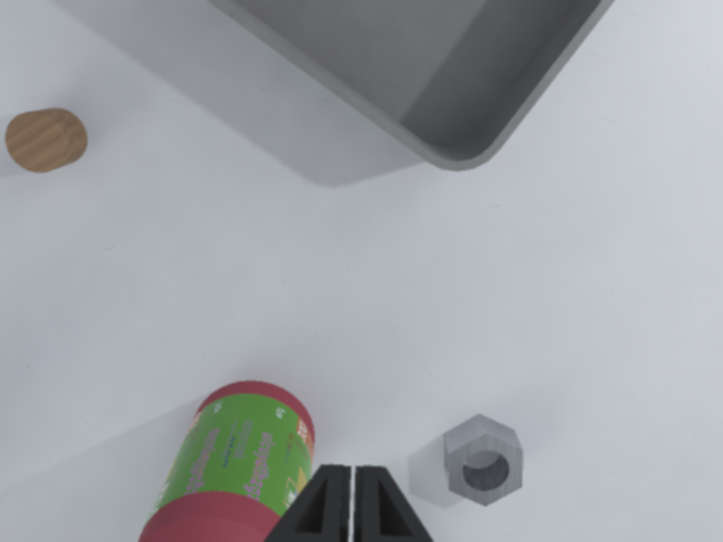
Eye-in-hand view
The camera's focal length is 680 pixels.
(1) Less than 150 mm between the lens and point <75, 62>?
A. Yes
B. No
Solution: B
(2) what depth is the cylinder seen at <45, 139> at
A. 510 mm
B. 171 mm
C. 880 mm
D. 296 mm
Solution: D
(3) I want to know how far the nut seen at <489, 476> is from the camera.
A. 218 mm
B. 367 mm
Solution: B
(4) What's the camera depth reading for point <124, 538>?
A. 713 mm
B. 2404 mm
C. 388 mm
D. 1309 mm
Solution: C
